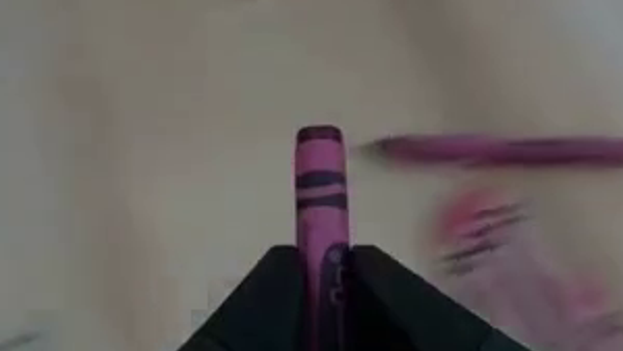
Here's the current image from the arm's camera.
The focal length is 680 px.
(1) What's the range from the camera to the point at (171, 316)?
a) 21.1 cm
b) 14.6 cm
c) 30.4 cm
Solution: a
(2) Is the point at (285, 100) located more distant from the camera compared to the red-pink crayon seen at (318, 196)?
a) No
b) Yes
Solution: b
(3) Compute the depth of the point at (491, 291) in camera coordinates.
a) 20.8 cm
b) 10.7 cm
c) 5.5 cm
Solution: a
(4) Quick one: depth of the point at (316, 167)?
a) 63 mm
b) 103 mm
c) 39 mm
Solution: b
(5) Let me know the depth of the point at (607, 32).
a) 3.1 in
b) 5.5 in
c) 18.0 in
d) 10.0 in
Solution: d
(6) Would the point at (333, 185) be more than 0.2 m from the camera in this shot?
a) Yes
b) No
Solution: b
